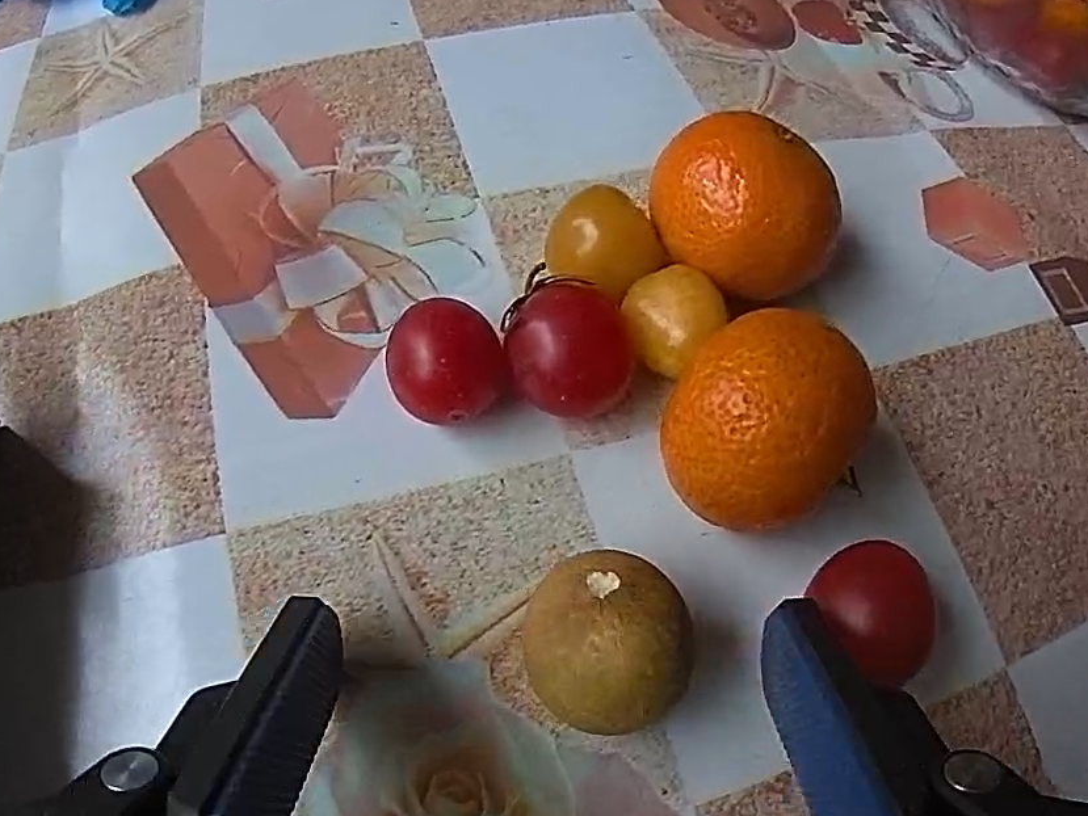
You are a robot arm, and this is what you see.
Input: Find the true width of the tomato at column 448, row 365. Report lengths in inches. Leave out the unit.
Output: 0.8
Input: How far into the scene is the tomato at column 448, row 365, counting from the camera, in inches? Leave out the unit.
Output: 5.3
